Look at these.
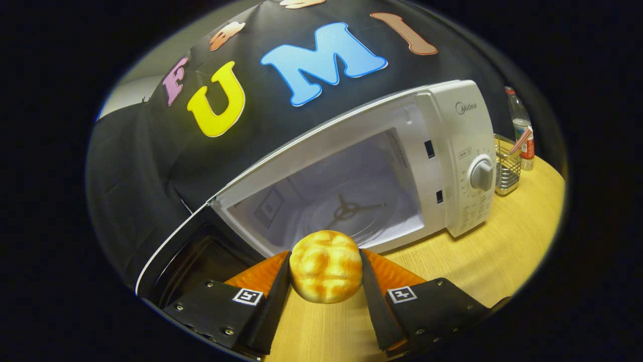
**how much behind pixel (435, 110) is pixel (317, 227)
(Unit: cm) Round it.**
I'd say 23 cm.

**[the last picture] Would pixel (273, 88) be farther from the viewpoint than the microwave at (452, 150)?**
yes

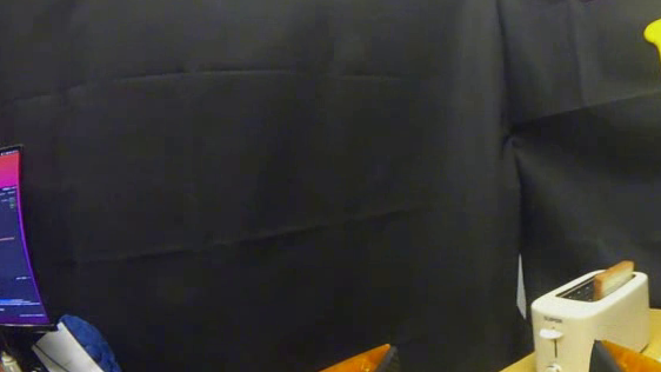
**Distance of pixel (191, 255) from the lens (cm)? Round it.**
Looks like 73 cm.

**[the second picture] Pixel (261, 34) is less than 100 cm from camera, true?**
yes

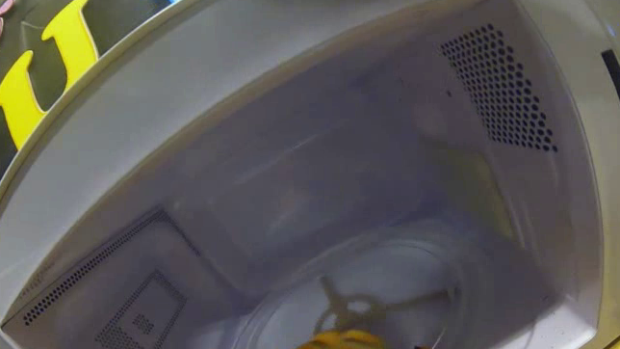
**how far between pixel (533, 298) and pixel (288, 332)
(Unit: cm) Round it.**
Around 17 cm.

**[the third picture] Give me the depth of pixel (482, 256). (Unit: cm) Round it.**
The camera is 17 cm from pixel (482, 256).

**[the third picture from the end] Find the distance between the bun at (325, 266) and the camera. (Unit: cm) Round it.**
Roughly 10 cm.

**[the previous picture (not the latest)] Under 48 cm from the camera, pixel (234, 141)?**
no

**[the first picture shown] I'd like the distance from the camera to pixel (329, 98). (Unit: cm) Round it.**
Looks like 41 cm.

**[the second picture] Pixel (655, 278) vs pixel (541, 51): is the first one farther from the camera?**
no

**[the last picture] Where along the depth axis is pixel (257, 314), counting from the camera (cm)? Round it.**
The camera is 24 cm from pixel (257, 314).

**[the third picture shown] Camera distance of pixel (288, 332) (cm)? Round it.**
Looks like 21 cm.

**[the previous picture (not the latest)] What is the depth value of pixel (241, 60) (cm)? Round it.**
Depth: 78 cm.

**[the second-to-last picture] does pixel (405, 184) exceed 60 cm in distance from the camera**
yes

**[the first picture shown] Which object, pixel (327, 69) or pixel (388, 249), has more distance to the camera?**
The farther one is pixel (327, 69).

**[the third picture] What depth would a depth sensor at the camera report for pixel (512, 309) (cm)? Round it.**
I'd estimate 12 cm.

